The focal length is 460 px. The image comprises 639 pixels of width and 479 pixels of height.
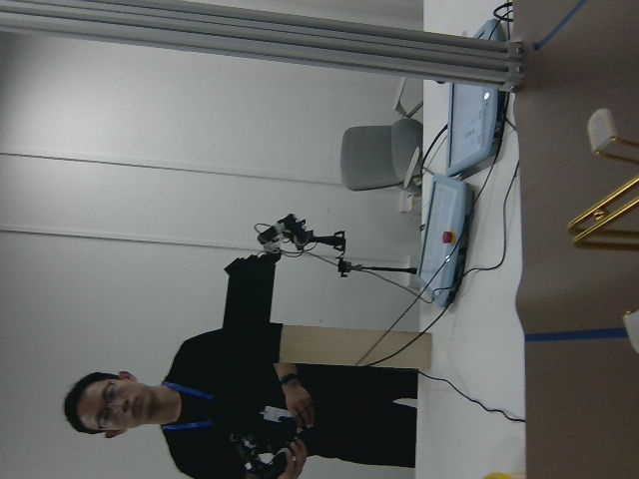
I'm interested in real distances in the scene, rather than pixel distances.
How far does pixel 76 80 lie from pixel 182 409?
2111 mm

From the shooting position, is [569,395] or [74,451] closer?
[569,395]

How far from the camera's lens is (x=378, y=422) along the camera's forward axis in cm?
155.7

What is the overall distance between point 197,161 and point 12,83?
113.5cm

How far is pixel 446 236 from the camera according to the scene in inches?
44.22

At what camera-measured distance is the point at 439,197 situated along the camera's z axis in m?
1.233

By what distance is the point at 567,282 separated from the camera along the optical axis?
56.2cm

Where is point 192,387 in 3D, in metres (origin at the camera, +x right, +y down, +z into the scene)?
(-0.424, 0.488, 1.544)

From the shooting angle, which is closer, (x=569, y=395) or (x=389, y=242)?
(x=569, y=395)

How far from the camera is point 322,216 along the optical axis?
2671 millimetres

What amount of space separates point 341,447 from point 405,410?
250 millimetres

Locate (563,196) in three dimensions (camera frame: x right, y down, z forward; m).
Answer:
(0.307, -0.057, 0.583)

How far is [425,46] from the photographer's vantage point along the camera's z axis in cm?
67.0

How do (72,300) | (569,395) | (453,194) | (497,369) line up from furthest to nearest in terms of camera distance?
(72,300), (453,194), (497,369), (569,395)

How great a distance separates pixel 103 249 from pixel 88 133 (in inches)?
27.04

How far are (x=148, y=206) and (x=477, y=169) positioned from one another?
1.962m

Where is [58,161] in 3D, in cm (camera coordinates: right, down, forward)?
(-143.2, -44.0, 253.6)

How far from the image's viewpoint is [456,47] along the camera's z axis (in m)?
0.675

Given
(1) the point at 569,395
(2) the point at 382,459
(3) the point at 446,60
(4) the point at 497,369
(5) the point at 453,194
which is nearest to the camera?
(1) the point at 569,395

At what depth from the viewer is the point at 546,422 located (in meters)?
0.584

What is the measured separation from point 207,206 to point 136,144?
540 millimetres

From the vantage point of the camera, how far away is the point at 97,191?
99.39 inches

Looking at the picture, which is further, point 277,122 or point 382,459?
point 277,122
